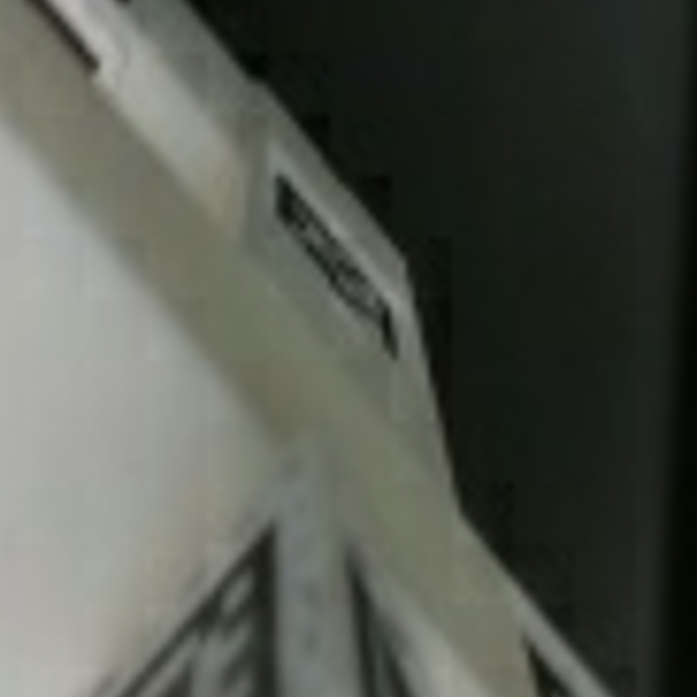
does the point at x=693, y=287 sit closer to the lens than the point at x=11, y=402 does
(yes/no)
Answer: No.
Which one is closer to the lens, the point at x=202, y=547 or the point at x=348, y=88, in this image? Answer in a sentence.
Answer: The point at x=202, y=547 is in front.
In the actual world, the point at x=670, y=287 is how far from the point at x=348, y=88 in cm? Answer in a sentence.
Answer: That's roughly 6 centimeters.
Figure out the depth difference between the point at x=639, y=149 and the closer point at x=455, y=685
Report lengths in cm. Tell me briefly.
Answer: by 10 centimeters
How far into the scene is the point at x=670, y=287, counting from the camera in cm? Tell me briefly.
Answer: Close to 20 centimeters.
